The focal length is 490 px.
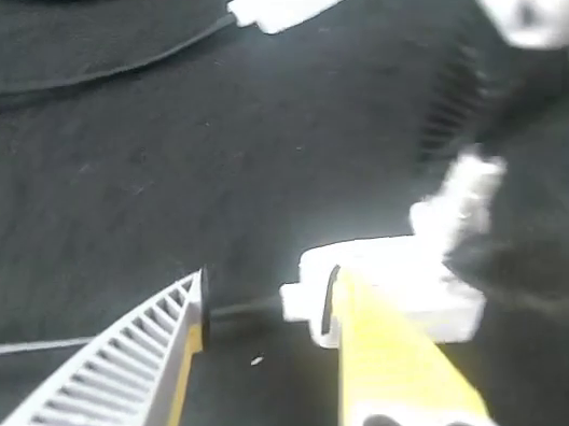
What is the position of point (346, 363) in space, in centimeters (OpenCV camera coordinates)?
(1.1, 2.6, 8.8)

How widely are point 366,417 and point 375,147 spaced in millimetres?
127

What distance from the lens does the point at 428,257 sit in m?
0.157

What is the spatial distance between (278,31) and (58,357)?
6.01 inches

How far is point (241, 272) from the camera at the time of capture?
0.563 ft

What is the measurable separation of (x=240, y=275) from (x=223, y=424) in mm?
47

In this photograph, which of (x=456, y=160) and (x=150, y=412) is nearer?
(x=150, y=412)

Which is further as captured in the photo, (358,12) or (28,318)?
(358,12)

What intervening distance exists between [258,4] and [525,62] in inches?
5.27

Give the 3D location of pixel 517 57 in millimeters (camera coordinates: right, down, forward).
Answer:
(46, -31, 100)

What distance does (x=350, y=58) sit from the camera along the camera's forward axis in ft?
0.649

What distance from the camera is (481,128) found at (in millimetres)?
118

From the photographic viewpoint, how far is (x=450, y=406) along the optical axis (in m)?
0.077

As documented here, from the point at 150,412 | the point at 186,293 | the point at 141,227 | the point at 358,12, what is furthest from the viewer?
the point at 358,12

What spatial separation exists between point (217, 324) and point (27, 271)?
0.231ft

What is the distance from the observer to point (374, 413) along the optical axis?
0.075 m

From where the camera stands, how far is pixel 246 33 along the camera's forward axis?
0.665 ft

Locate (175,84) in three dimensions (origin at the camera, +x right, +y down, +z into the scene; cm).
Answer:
(-4.4, -5.2, 19.4)

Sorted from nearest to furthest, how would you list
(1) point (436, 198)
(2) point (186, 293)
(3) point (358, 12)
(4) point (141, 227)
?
(2) point (186, 293)
(1) point (436, 198)
(4) point (141, 227)
(3) point (358, 12)

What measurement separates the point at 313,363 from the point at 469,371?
0.050m

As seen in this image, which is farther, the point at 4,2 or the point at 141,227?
the point at 4,2

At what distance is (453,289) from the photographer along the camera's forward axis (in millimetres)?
156

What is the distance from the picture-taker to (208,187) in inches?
7.08
